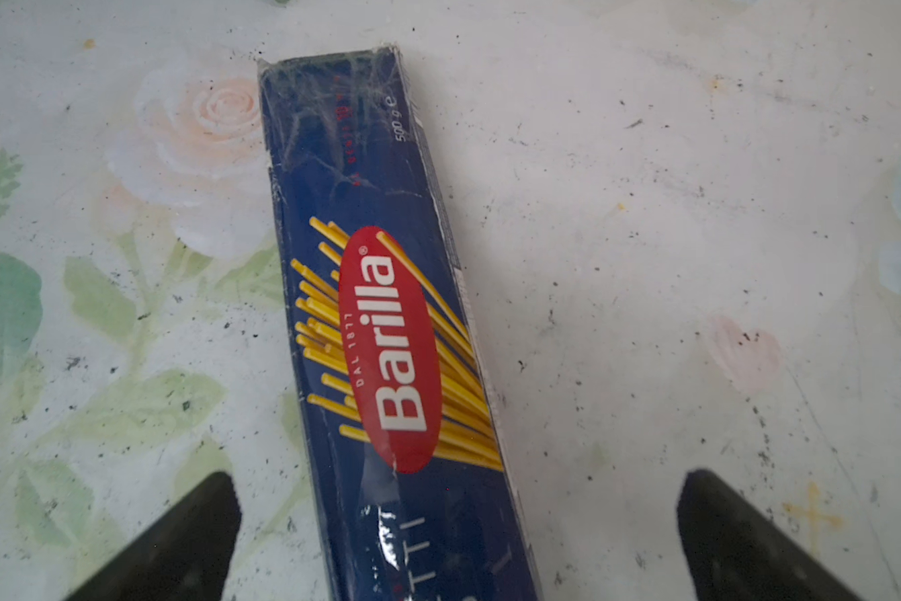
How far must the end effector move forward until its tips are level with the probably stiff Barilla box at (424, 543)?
Looking down the gripper's axis, the fingertips are behind the probably stiff Barilla box at (424, 543) by 26 mm.
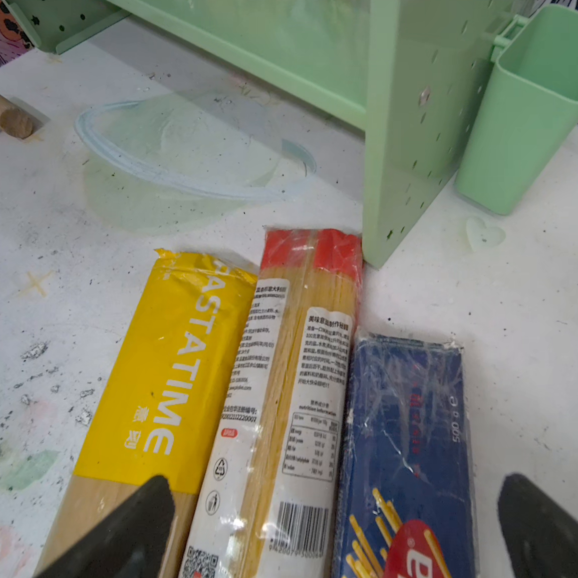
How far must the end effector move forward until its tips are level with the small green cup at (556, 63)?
Looking down the gripper's axis, the fingertips are behind the small green cup at (556, 63) by 233 mm.
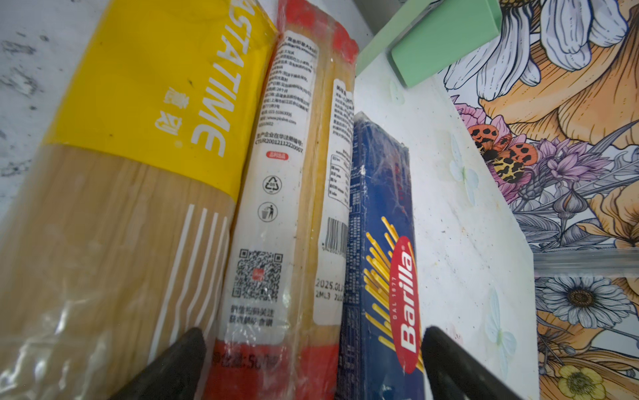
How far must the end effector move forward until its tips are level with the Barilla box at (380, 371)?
Looking down the gripper's axis, the fingertips are behind the Barilla box at (380, 371) by 19 mm.
